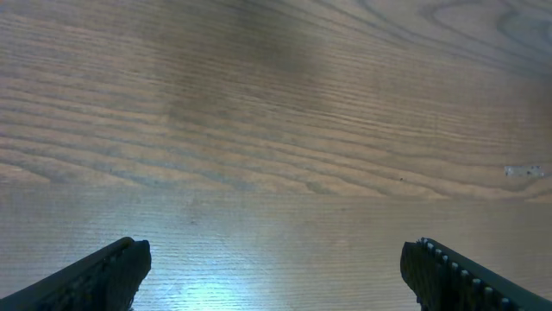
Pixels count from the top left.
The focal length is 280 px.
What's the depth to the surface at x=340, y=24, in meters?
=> 0.332m.
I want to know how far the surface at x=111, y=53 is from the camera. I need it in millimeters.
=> 260mm.
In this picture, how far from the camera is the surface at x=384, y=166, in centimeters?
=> 34.1cm.
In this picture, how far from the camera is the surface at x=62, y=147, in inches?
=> 9.7in.
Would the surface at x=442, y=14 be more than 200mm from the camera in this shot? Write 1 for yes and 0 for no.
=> 1
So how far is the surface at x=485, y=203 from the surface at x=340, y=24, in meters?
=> 0.314m.
